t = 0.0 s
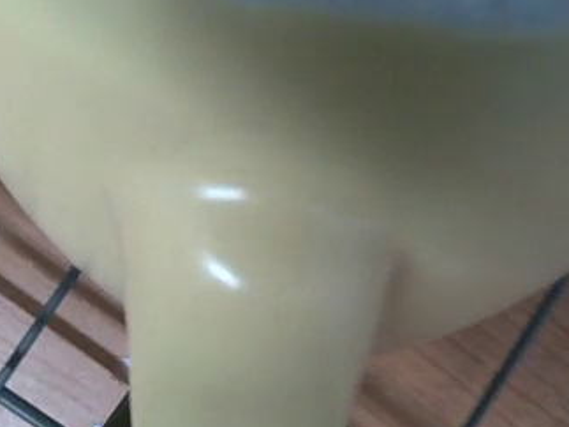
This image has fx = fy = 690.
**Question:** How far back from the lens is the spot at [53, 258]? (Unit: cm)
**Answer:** Around 16.5 cm

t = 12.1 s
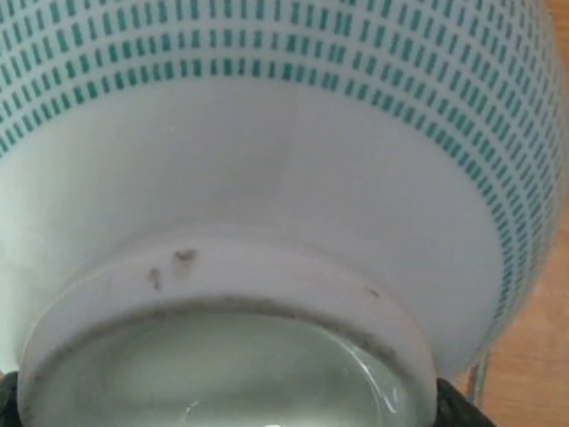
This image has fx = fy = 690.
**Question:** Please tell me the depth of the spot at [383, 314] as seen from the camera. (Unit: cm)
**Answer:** Around 7.5 cm

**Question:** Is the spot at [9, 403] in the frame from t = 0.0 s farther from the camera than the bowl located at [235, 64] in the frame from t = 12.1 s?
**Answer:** Yes

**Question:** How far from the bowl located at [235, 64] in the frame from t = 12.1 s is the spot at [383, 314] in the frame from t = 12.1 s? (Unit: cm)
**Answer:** Around 3.1 cm

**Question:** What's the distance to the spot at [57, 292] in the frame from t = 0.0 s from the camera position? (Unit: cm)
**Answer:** Around 16.5 cm

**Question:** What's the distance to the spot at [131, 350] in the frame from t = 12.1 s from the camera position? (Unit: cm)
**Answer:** Around 7.6 cm

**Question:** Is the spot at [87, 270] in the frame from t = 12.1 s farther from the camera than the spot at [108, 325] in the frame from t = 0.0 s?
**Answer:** No

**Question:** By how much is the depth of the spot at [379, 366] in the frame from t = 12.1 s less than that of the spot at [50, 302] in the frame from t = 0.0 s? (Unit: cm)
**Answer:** 8.8 cm

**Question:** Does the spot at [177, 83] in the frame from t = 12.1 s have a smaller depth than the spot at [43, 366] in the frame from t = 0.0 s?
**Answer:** Yes

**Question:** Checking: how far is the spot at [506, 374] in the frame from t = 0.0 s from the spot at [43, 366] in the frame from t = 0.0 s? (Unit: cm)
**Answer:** Around 11.5 cm

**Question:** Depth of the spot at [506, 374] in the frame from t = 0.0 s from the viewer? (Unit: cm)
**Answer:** Around 18.0 cm

